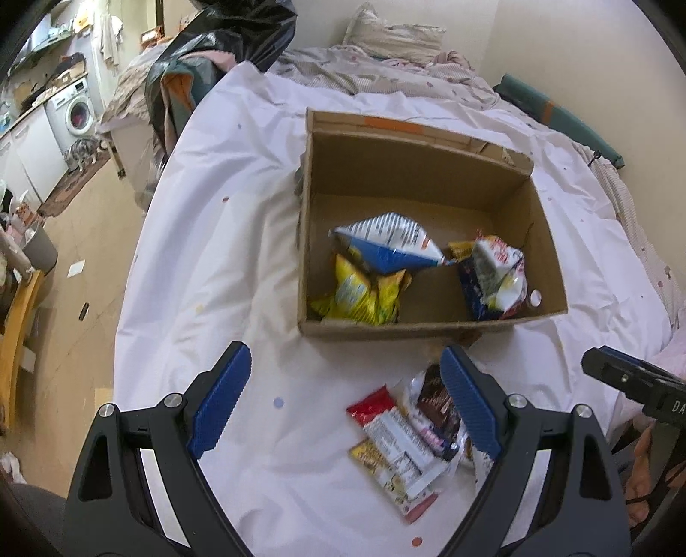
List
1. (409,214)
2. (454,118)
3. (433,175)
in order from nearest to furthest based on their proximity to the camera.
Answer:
(433,175) < (409,214) < (454,118)

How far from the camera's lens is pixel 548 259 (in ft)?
0.797

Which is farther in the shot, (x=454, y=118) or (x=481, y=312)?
(x=454, y=118)

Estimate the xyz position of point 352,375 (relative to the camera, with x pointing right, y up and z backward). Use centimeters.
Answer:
(0.7, -9.7, -24.0)

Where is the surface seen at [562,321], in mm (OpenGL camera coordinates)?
(327, -70, -293)

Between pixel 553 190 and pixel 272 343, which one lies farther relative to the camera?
pixel 553 190

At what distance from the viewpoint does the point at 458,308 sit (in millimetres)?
292

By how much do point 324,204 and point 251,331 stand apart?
6.85 inches

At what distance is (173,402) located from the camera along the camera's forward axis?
0.064 m

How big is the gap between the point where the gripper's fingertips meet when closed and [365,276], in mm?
113

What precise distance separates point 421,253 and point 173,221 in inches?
12.03

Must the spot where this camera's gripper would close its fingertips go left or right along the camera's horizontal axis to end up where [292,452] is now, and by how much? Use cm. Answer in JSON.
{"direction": "left", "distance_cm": 4.6}

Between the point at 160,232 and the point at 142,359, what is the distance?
16.2cm

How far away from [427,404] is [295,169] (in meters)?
0.390

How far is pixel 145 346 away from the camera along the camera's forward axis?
8.92 inches

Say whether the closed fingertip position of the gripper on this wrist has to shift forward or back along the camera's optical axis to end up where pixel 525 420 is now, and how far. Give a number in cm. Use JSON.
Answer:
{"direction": "back", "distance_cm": 7.4}

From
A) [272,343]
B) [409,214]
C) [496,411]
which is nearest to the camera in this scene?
[496,411]

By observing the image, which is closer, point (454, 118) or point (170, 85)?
point (170, 85)

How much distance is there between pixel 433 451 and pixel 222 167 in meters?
0.448

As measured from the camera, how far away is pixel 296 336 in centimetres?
25.7

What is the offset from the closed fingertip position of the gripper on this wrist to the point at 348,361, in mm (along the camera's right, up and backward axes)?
(4, -50, -117)

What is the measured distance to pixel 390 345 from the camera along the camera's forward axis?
0.262 meters

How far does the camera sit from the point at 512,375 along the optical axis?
0.817 feet

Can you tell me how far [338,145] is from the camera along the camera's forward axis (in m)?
0.244

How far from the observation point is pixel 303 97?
579 mm

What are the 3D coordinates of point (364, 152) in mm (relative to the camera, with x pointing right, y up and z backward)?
(20, 127, -253)

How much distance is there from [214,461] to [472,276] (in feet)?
1.094
